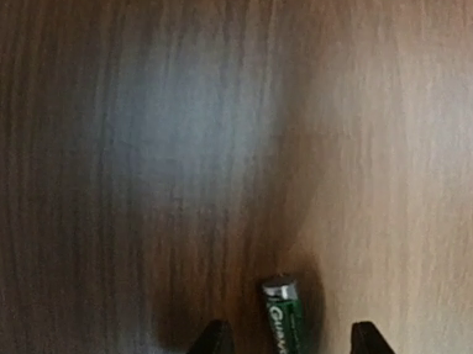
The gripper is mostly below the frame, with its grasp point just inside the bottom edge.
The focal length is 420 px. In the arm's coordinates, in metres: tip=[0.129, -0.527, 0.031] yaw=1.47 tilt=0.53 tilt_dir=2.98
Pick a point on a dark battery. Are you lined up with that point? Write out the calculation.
Dark battery: at (280, 290)
Where the gripper would land: (289, 320)
Error right in the picture ≈ -0.003 m
Error up in the picture ≈ 0.009 m
Picture right, in the arm's axes = (cos(yaw), sin(yaw)) = (cos(1.47), sin(1.47)) = (0.101, 0.995)
Picture up, in the arm's axes = (-sin(yaw), cos(yaw)) = (-0.995, 0.101)
Move = error right × picture right + error up × picture up = -0.003 × (0.101, 0.995) + 0.009 × (-0.995, 0.101) = (-0.009, -0.002) m
Target = tip + move = (0.129, -0.527) + (-0.009, -0.002) = (0.120, -0.529) m
Distance to move = √((-0.009)² + (-0.002)²) = 0.009 m
Lined up (within 0.02 m)? 0.009 < 0.02, so yes
